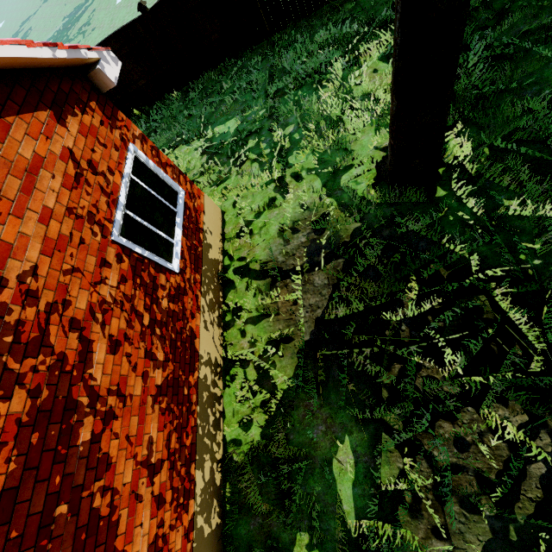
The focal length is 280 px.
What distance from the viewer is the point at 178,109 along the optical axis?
34.4 ft

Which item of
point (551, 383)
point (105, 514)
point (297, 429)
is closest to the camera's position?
point (105, 514)

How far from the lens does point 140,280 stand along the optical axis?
4367mm

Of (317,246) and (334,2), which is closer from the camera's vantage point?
(317,246)

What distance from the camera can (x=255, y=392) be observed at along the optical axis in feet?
17.5

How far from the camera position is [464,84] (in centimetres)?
596

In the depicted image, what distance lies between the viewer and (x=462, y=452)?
3850 millimetres

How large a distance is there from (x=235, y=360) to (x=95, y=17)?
91.6 feet

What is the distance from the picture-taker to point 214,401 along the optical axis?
5.33 meters

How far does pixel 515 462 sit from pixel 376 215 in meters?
4.32

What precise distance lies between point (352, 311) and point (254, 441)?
297 cm

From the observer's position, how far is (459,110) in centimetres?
565

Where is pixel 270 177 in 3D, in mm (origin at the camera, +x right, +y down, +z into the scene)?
(-146, -2565, 7168)

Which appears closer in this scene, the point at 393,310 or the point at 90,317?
the point at 90,317

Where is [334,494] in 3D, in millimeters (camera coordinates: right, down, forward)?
(901, 3382, 4270)

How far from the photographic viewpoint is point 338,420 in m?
4.61

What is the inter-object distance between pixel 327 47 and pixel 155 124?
260 inches

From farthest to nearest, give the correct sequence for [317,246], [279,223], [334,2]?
[334,2] > [279,223] > [317,246]

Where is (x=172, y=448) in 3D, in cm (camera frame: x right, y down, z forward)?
(-157, 260, 417)

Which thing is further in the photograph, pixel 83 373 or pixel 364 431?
pixel 364 431

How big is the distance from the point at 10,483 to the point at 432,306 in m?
5.63

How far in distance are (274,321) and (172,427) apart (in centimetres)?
257

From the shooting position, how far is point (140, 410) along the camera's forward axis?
3.83 metres
